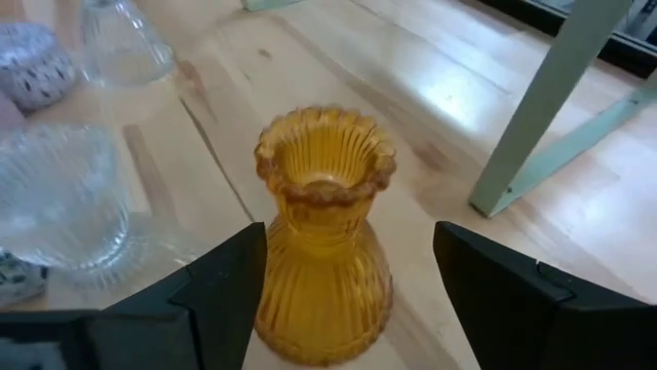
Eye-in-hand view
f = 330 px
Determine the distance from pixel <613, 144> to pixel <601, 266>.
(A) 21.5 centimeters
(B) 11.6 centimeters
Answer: (B)
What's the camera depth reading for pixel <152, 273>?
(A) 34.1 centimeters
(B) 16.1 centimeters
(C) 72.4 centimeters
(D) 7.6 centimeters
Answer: (B)
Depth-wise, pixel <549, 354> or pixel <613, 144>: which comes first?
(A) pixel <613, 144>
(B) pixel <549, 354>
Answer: (B)
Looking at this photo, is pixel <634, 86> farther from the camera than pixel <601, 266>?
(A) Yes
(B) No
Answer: (A)
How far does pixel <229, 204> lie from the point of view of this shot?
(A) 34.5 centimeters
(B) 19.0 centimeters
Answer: (B)
